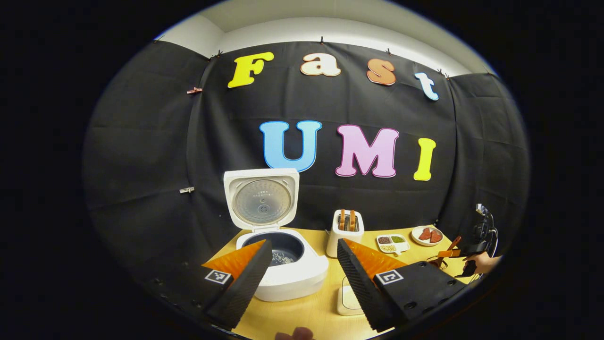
**What is the distance between the camera and the point at <336, 274> (centimetres)?**
40.2

**What is the distance between the camera and the point at <277, 172> (centimetres)?**
44.9

**What is the distance between the camera and the point at <257, 131> (centimetres)?**
75.8

**What is the distance between the camera and the point at <232, 268> (centimetres)?**
8.0

**What is the distance between the camera and the point at <245, 174> (centimetres)?**
40.5

**What is the distance between the camera and the point at <274, 212> (centimetres)?**
51.7

**Could you estimate how far the point at <313, 148> is from the camera (centimetres)?**
76.5

